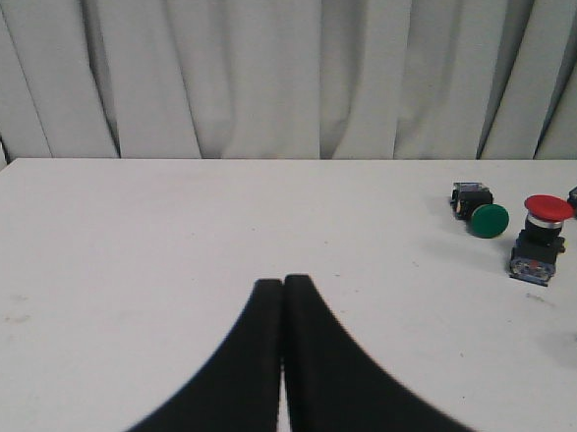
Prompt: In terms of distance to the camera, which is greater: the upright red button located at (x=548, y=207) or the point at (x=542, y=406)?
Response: The upright red button located at (x=548, y=207).

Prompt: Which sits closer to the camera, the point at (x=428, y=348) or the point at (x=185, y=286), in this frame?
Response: The point at (x=428, y=348).

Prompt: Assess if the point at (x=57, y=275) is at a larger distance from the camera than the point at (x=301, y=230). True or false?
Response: False.

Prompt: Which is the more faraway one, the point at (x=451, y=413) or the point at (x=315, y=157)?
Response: The point at (x=315, y=157).

